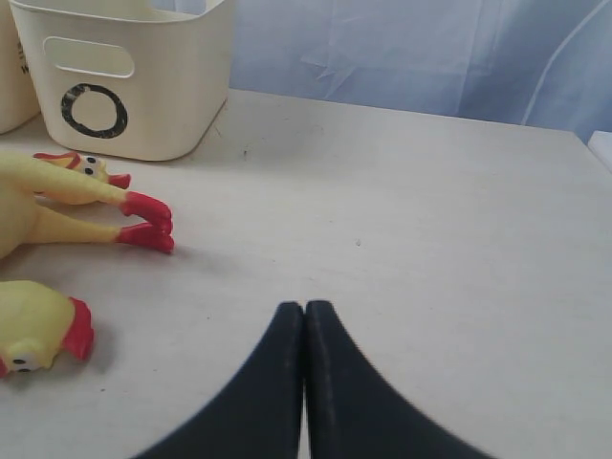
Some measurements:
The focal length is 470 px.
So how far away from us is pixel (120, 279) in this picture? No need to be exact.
Approx. 355 millimetres
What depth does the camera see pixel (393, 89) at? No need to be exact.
Approx. 777 millimetres
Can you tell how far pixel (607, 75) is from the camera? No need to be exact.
Approx. 737 millimetres
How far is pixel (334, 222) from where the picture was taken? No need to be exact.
Approx. 441 millimetres
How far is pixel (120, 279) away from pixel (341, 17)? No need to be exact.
Approx. 543 millimetres
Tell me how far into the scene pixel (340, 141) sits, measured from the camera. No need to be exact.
Approx. 580 millimetres
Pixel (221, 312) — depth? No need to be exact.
Approx. 339 millimetres
